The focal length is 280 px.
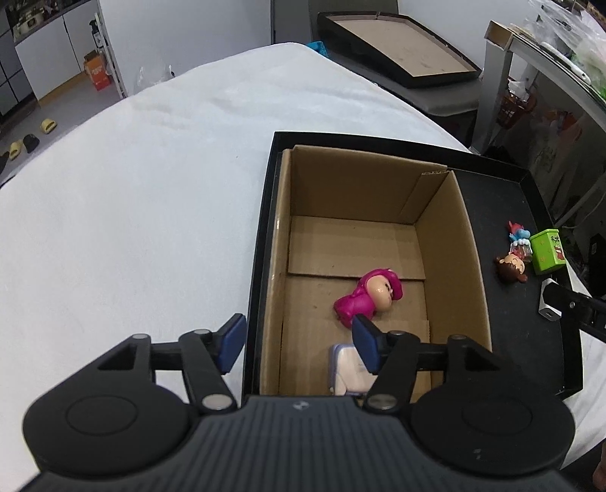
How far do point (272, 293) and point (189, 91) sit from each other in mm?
495

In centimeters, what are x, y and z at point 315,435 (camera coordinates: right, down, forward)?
(0.3, 3.7, 4.9)

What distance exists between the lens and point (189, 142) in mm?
382

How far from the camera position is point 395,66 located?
493 millimetres

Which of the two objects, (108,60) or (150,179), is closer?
(150,179)

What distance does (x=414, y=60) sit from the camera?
574mm

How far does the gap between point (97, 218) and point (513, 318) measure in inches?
21.57

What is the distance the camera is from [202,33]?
1.09 meters

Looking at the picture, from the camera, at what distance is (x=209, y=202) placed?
0.32m

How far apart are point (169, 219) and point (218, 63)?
44.1cm

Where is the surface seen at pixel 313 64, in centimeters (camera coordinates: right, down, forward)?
(2.7, -40.7, 50.4)

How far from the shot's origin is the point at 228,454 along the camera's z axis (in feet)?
0.14

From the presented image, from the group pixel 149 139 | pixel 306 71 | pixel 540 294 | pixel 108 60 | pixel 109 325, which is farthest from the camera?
pixel 108 60

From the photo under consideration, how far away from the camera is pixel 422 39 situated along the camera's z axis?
0.66 m

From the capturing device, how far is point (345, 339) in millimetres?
239

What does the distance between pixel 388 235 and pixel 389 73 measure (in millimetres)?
470

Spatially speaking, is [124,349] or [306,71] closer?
[124,349]
